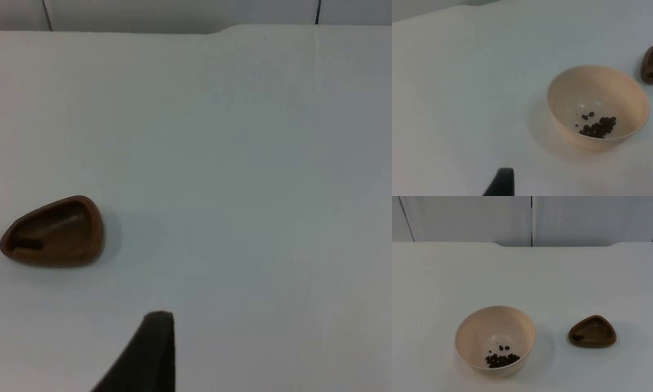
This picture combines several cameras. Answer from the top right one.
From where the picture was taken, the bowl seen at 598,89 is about 49 centimeters away.
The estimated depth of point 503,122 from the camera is 49 centimeters.
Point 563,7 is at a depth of 72 centimeters.
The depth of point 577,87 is 49 centimeters.
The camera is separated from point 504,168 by 42 centimeters.
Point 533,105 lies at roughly 51 centimeters from the camera.
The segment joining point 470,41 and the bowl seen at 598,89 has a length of 30 centimeters.
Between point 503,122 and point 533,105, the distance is 6 centimeters.
